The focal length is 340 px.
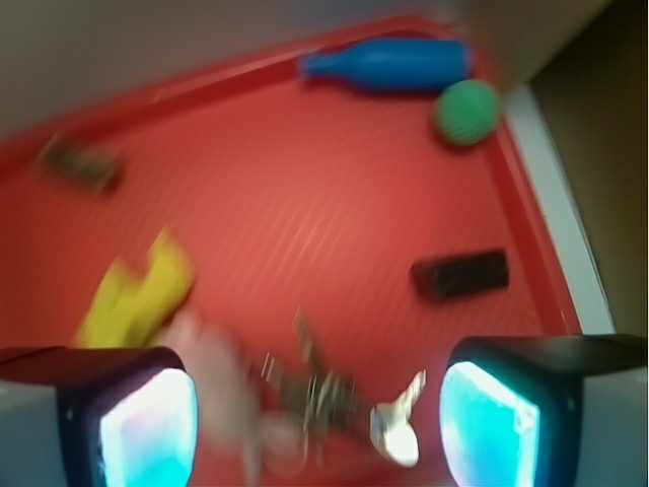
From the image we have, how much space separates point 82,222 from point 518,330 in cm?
30.6

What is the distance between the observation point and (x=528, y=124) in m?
0.235

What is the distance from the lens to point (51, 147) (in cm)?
21.8

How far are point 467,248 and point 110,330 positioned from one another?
9.06 inches

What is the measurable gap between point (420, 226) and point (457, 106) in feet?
0.258

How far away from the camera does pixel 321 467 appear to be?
0.208 meters

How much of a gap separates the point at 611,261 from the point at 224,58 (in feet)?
0.980

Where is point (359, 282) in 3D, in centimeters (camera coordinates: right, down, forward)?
(3.4, 2.2, 22.0)

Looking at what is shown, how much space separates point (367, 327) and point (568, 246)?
15.8 cm

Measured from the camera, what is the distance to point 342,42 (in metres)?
0.220

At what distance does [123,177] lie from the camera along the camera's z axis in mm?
224

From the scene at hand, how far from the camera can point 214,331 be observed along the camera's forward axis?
21.5 cm

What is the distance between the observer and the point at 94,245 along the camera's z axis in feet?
0.719

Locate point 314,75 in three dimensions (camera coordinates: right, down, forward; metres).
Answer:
(0.004, -0.116, 0.222)

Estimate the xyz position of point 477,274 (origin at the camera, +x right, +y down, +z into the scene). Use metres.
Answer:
(0.092, 0.014, 0.180)

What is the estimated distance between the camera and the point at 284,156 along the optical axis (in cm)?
22.7

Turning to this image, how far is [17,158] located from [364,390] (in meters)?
0.290

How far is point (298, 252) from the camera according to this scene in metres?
0.221
